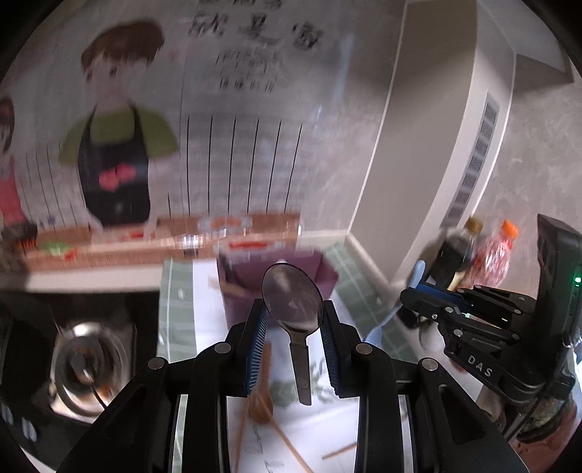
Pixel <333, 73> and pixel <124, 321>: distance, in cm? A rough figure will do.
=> 59cm
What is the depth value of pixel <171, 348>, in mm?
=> 293mm
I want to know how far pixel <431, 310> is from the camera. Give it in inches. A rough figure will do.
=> 6in
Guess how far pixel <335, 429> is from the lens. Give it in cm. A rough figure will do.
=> 25cm
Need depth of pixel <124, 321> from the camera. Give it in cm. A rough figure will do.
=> 30cm
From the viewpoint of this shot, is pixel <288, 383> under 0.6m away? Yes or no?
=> Yes
